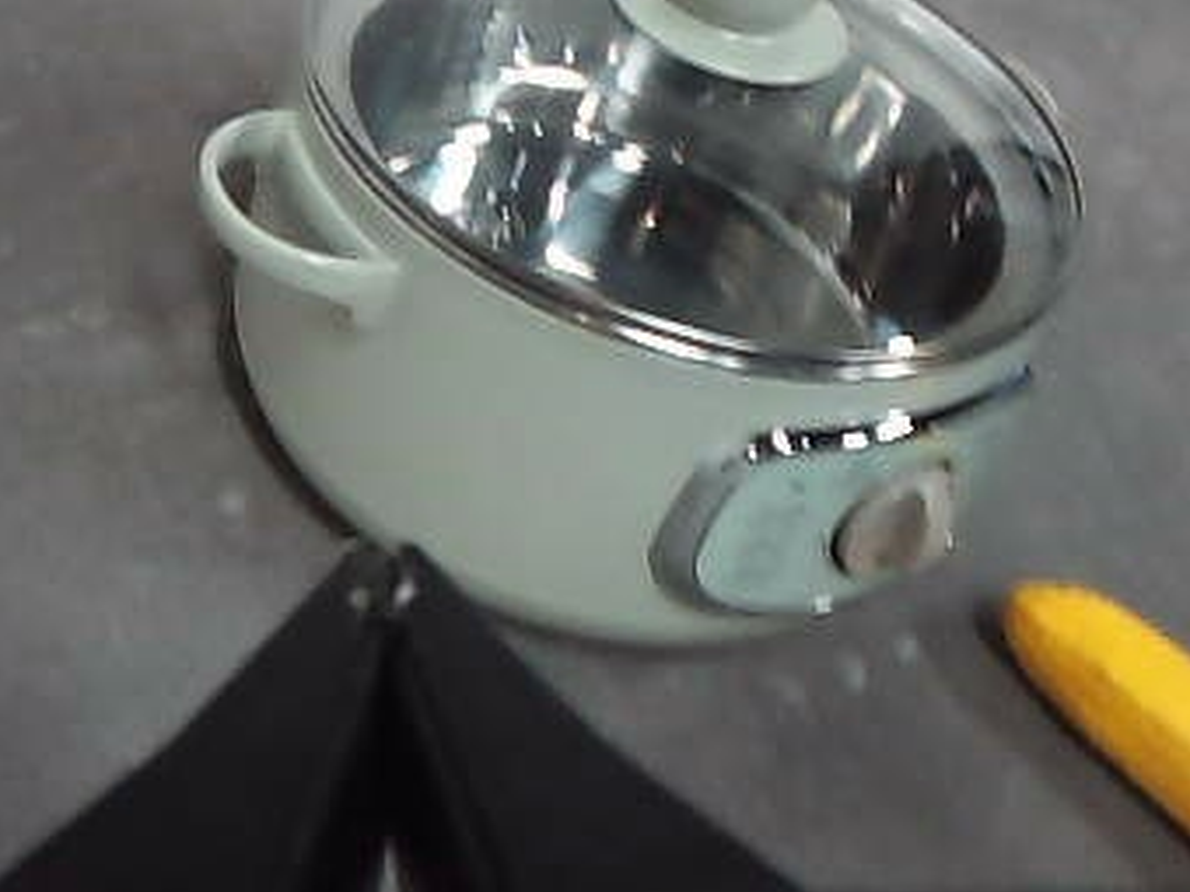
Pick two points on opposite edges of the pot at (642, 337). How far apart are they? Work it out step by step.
True span: about 21.4 cm
Edge pixels: (303, 63), (987, 451)
Span in pixels = sqrt((987 - 303)^2 + (451 - 63)^2) = 786 px
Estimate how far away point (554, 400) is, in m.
0.40
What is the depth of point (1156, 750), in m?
0.47
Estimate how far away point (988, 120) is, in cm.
51.2
